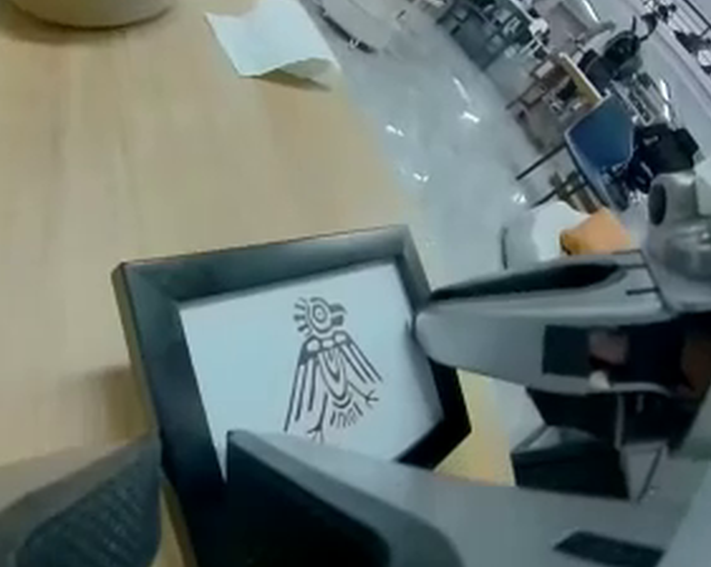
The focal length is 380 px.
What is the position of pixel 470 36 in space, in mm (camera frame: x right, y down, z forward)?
(1436, -2585, 3931)

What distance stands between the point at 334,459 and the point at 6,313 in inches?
5.62

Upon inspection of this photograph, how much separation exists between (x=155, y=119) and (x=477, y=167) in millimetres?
2169

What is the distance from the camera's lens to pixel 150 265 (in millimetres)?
106

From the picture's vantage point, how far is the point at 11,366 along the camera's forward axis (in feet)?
0.359

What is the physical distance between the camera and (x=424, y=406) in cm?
18.2

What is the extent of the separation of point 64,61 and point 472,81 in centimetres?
367.9

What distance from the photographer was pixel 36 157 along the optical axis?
145mm

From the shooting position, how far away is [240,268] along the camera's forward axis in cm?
13.0

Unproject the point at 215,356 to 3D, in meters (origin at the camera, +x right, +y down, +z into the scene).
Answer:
(-0.044, 0.025, 0.119)

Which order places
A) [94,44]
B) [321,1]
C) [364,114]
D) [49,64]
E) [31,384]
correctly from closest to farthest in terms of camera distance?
1. [31,384]
2. [49,64]
3. [94,44]
4. [364,114]
5. [321,1]

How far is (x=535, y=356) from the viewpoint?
15.0 centimetres

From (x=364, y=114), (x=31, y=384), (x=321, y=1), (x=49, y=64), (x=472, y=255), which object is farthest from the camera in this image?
(x=321, y=1)

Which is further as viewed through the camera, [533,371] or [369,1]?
[369,1]

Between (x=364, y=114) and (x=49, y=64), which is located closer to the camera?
(x=49, y=64)

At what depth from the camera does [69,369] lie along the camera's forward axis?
12.7cm

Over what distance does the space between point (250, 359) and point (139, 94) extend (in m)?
0.210

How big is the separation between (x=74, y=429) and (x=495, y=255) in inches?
71.49

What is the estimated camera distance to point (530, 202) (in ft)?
8.441

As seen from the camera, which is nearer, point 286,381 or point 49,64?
point 286,381

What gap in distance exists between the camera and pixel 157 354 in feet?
0.344

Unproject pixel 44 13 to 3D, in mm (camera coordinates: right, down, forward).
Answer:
(-205, -201, 169)

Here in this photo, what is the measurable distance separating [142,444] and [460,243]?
5.120ft
